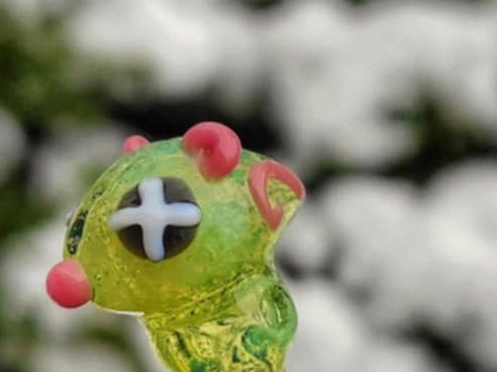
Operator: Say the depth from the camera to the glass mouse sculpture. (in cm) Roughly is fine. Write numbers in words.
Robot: Fourteen centimetres.
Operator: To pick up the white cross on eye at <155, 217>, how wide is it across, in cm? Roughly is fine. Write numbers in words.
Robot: One centimetre.
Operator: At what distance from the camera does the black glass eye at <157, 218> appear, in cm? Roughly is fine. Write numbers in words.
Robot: Thirteen centimetres.
